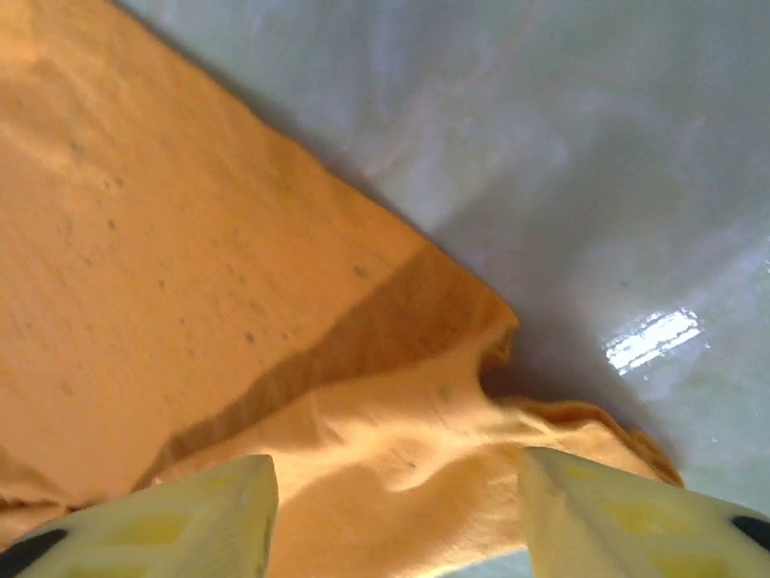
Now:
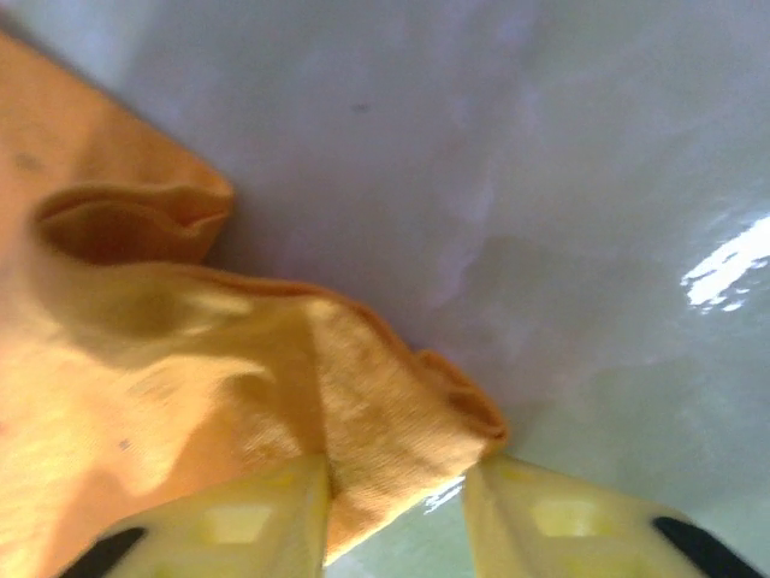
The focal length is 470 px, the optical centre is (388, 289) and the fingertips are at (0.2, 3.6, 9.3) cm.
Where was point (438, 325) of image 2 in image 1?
[645, 410]
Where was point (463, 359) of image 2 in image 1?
[659, 433]
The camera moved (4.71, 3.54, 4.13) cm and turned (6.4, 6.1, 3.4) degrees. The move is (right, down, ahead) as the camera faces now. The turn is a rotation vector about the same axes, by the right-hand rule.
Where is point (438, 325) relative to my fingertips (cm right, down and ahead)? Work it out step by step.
Same point in image 1: (645, 410)
Lens distortion: small
Without the rotation = (645, 410) rotated by (-6.4, -6.1, -3.4) degrees = (598, 446)
Disparity in x = 598 - 438 = 160 px
Pixels from centre = 598 - 388 = 210 px
Depth = (focal length * move right - pixels from centre * move ahead) / disparity = (470 * 4.71 - 210 * 4.13) / 160 = (2213.7 - 867.3) / 160 = 1346.4 / 160 = 8.4 cm
Right of the camera = (x - centre x) * depth / focal length = (438 - 388) * 8.4 / 470 = 0.9 cm
Down from the camera = (y - centre y) * depth / focal length = (325 - 289) * 8.4 / 470 = 0.6 cm
From the fingertips = (right, down, depth) - fingertips = (0.9, 0.6, 8.4) - (0.2, 3.6, 9.3) = (0.7, -3.0, -0.9) cm
Is that point where the fingertips would close? no
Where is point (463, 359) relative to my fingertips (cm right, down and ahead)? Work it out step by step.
Same point in image 1: (659, 433)
Lens distortion: small
Without the rotation = (659, 433) rotated by (-6.4, -6.1, -3.4) degrees = (614, 468)
Disparity in x = 614 - 463 = 151 px
Pixels from centre = 614 - 388 = 226 px
Depth = (focal length * move right - pixels from centre * move ahead) / disparity = (470 * 4.71 - 226 * 4.13) / 151 = (2213.7 - 933.38) / 151 = 1280.32 / 151 = 8.5 cm
Right of the camera = (x - centre x) * depth / focal length = (463 - 388) * 8.5 / 470 = 1.4 cm
Down from the camera = (y - centre y) * depth / focal length = (359 - 289) * 8.5 / 470 = 1.3 cm
From the fingertips = (right, down, depth) - fingertips = (1.4, 1.3, 8.5) - (0.2, 3.6, 9.3) = (1.2, -2.3, -0.8) cm
Is that point where the fingertips would close? no
